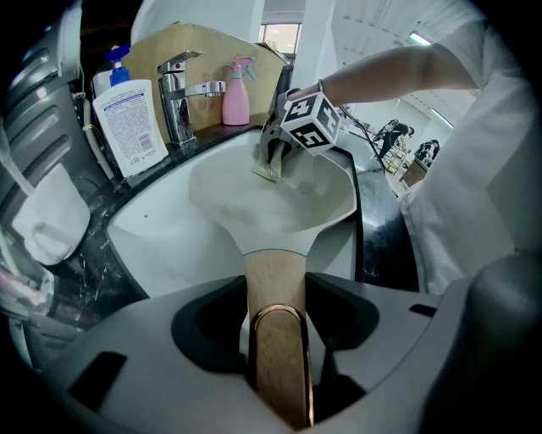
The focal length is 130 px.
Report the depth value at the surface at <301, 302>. Around 0.076 m
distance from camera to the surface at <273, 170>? Around 0.323 m
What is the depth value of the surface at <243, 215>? Around 0.254 m
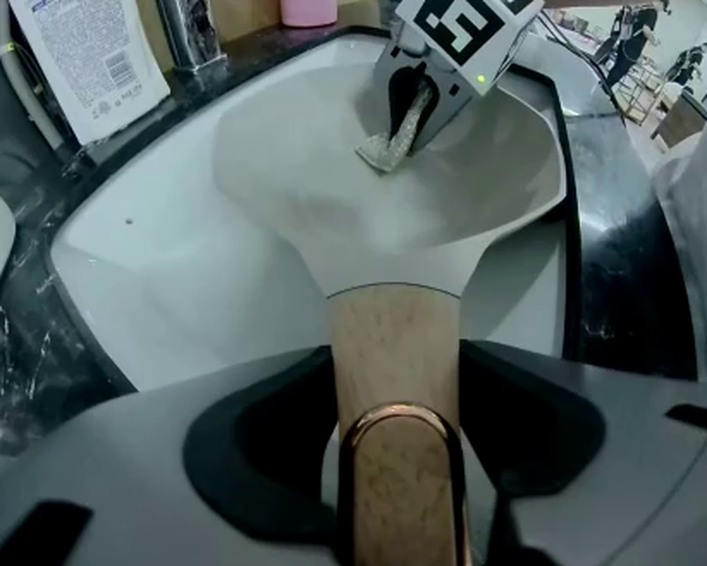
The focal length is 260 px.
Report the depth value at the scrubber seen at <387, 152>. Around 0.253 m
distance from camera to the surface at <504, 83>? Around 0.217 m
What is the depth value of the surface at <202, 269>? Around 0.193 m
